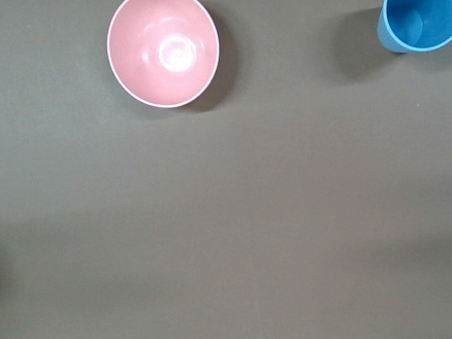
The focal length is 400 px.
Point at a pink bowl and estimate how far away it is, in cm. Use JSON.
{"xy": [163, 43], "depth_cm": 50.6}
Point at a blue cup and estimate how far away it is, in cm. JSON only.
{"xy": [424, 12], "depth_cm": 47.3}
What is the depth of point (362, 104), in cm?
51.5
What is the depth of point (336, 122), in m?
0.523
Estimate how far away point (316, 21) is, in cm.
49.6
